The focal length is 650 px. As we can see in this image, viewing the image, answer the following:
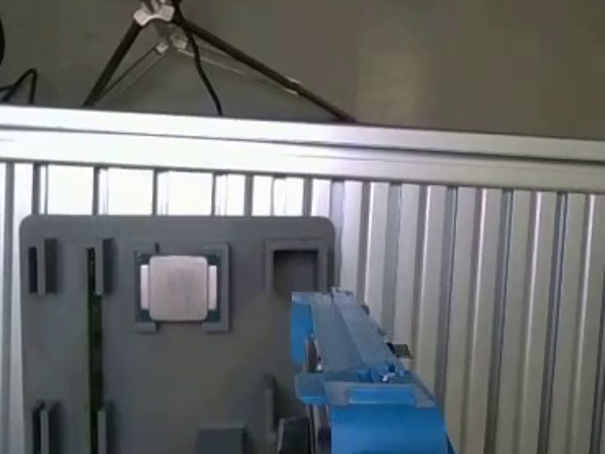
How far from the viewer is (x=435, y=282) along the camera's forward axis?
0.45 metres

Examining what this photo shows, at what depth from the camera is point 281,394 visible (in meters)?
0.43

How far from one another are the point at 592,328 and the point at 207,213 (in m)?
0.28

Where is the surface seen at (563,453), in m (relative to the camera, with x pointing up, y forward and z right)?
(-0.163, 0.460, 0.188)

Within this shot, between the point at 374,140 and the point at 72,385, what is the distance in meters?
0.26

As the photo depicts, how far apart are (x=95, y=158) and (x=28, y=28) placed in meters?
0.94

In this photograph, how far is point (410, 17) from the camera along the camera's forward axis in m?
1.27

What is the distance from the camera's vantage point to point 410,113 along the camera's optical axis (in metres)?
1.27

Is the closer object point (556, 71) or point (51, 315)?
point (51, 315)

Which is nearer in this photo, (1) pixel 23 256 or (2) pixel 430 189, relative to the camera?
(1) pixel 23 256

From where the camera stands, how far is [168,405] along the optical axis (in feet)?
1.41

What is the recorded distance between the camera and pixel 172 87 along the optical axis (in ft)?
3.94

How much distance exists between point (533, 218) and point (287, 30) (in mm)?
897

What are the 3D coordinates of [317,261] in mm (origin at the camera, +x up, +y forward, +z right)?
(-23, 437, 10)

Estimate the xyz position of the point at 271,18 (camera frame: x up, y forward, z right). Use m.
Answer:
(0.396, 1.250, -0.059)

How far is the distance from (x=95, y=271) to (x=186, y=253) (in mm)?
58

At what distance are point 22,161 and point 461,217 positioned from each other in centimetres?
29.8

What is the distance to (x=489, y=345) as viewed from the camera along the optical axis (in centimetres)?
45.3

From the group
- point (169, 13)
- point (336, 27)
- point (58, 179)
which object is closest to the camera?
point (58, 179)

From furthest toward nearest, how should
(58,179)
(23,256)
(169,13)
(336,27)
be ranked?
1. (336,27)
2. (169,13)
3. (58,179)
4. (23,256)

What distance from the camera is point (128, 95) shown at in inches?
46.84

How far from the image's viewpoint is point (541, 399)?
461 millimetres
